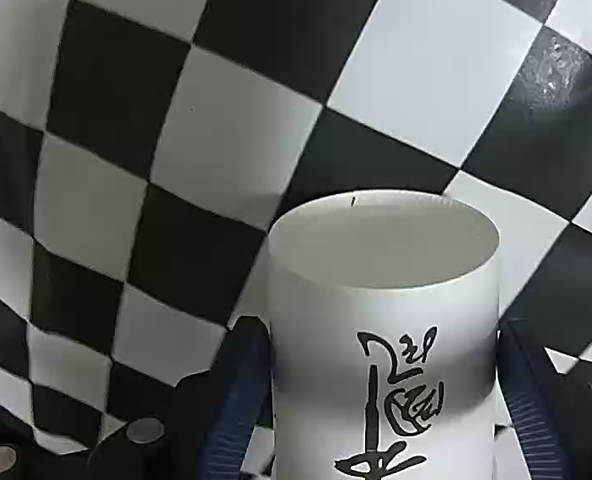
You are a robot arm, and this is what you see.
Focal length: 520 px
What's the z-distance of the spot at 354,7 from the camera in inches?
roughly 5.0 inches
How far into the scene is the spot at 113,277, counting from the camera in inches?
roughly 7.6 inches
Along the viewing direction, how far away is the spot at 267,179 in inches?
roughly 6.3 inches
